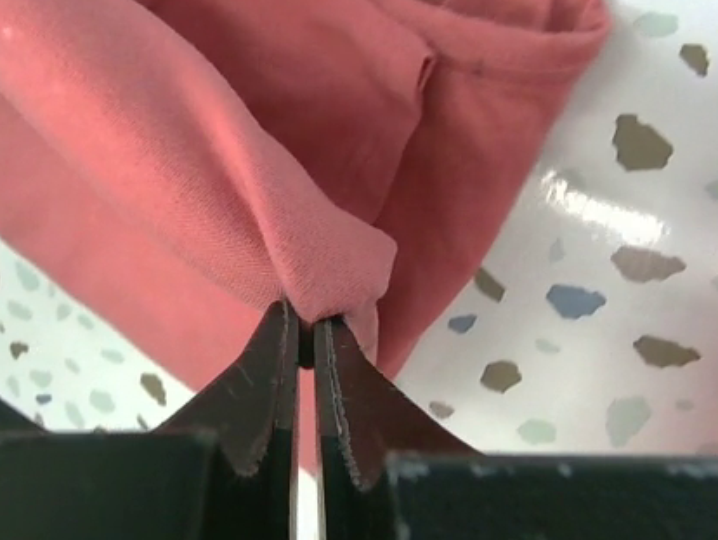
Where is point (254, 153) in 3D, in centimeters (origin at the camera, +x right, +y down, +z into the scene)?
(-2.2, -2.5, 14.3)

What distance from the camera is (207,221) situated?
0.463 feet

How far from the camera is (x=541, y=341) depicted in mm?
248

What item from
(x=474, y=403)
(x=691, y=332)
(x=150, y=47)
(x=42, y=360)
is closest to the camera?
(x=150, y=47)

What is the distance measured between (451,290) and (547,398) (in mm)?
53

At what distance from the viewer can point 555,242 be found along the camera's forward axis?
0.234 meters

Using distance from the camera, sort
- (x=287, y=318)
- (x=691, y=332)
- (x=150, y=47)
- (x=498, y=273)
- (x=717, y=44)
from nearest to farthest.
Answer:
(x=287, y=318), (x=150, y=47), (x=717, y=44), (x=691, y=332), (x=498, y=273)

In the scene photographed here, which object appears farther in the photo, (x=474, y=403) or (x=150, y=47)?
(x=474, y=403)

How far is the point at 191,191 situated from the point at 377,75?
0.106 meters

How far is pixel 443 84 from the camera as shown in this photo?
0.219 meters

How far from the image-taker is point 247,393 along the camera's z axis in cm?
9.3

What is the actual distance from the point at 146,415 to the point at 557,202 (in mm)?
247

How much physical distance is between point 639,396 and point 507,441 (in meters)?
0.054

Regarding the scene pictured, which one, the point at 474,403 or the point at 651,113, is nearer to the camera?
the point at 651,113

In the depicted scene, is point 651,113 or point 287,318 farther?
point 651,113

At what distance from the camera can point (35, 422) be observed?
0.420m

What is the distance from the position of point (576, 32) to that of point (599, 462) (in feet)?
0.613

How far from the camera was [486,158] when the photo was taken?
8.78 inches

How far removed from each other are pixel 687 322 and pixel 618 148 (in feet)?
0.197

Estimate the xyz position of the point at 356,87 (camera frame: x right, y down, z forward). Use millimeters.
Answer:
(-1, -63, 233)

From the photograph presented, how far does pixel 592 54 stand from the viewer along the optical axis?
7.84 inches

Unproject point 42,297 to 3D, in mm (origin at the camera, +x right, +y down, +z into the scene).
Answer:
(-178, 16, 372)

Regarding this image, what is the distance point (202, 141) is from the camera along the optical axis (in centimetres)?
14.6
